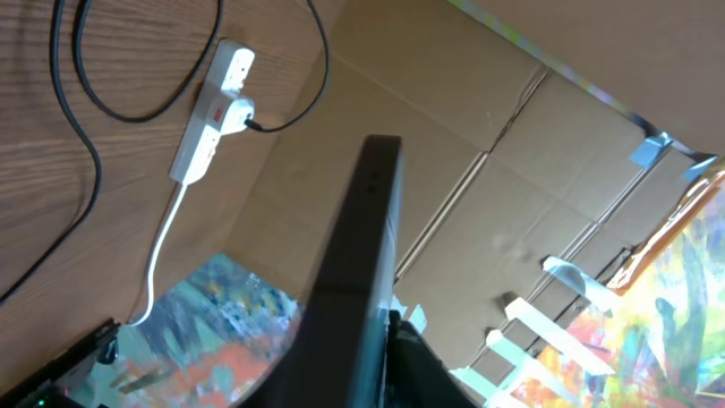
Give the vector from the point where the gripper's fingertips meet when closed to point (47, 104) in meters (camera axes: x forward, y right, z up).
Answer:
(0.189, -0.246, 0.112)

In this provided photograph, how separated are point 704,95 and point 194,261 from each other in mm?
1087

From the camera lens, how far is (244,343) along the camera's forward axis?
1129 millimetres

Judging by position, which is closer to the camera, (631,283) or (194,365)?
(631,283)

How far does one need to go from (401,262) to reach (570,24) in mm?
631

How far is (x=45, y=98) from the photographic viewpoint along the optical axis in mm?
280

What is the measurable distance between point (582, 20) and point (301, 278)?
0.867 metres

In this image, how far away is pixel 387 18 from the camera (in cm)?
79.8

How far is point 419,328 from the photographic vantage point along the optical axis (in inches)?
39.26

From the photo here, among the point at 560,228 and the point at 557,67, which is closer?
the point at 557,67

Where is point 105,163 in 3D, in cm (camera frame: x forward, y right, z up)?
(38.6, -27.2, 4.4)

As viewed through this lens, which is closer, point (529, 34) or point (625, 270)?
point (529, 34)

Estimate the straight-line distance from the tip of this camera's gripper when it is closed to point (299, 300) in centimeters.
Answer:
98.9

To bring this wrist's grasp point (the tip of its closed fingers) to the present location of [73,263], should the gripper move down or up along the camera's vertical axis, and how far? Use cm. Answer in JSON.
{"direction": "down", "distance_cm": 3.6}

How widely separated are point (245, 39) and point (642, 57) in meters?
0.710

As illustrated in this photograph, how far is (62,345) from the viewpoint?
513 mm

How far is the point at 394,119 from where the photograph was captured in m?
0.854

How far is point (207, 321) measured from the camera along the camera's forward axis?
1125 mm

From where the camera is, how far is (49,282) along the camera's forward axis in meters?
0.410

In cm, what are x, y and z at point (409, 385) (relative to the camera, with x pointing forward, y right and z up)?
(6.4, 0.8, -3.1)

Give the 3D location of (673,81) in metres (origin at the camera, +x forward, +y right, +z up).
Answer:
(0.682, 0.581, 0.232)

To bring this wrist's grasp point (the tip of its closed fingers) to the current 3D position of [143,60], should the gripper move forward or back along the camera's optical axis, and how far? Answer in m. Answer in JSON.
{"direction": "forward", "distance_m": 0.256}

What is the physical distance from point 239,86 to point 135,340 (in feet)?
3.516

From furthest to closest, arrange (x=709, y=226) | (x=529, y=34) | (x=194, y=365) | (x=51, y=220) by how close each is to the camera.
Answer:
(x=194, y=365), (x=709, y=226), (x=529, y=34), (x=51, y=220)

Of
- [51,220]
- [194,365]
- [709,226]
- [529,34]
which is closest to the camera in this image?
[51,220]

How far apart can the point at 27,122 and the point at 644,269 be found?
43.70 inches

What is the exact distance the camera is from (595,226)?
33.40 inches
